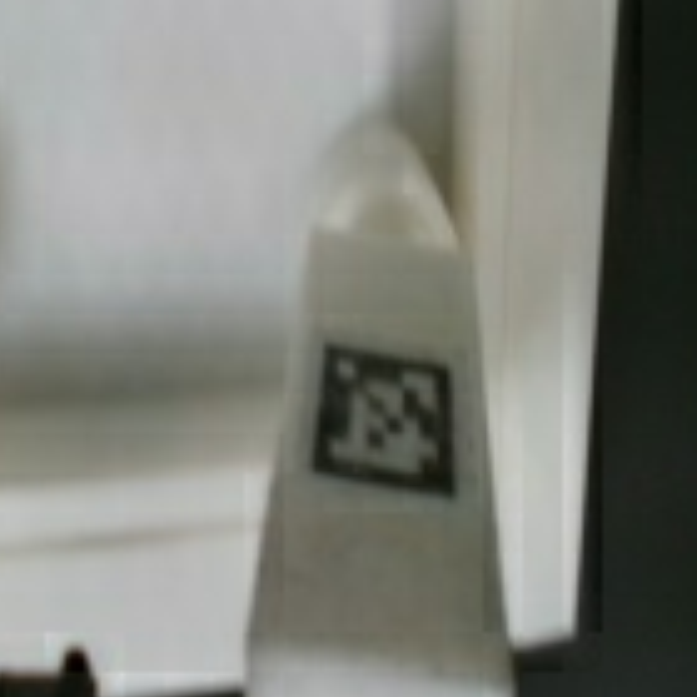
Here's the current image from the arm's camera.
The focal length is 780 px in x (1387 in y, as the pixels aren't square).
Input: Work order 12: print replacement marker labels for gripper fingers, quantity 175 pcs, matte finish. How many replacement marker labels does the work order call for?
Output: The work order calls for 175 pcs.
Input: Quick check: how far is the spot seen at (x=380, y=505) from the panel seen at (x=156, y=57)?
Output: 0.093 m.
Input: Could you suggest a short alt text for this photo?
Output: Blurry close-up of a marked gripper finger
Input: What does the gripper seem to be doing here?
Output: A gripper finger seems to be reaching toward or touching a pale surface, though the exact task isn't clear.
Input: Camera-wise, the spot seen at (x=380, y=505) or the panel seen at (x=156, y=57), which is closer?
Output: The spot seen at (x=380, y=505).
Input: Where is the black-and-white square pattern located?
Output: It is on the pale, tapering finger in the middle of the view.
